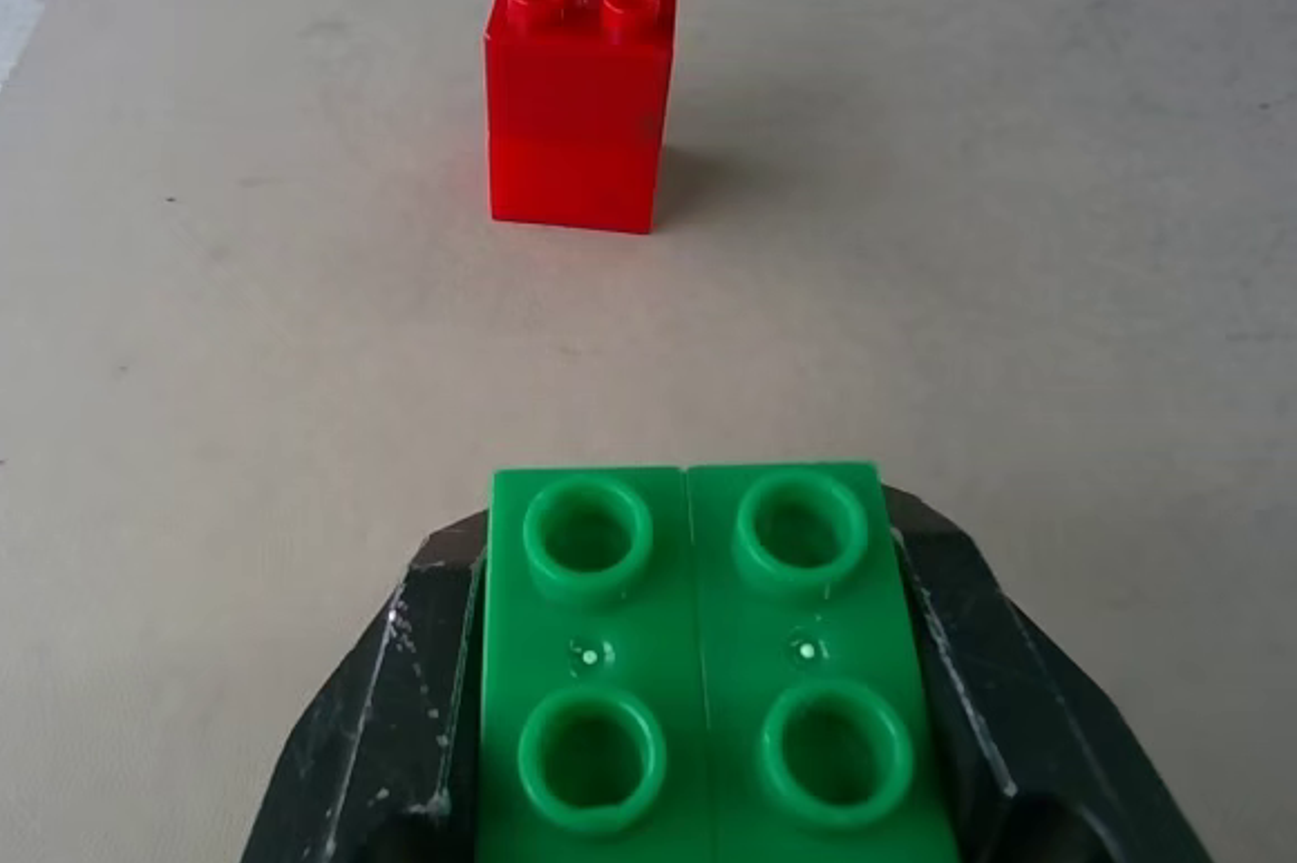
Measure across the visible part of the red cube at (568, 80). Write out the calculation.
Real size ≈ 3.0 cm
Edge pixels: (487, 72), (667, 90)
Size in pixels = sqrt((667 - 487)^2 + (90 - 72)^2) = 181 px
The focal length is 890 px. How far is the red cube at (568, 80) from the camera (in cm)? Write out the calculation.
Depth = focal length * real size / size in pixels = 890 * 3.0 / 181 = 14.8 cm
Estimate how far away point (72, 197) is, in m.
0.163
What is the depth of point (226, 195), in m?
0.165
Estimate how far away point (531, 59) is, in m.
0.145
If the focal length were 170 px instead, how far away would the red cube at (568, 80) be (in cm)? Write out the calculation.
Depth = focal length * real size / size in pixels = 170 * 3.0 / 181 = 2.8 cm
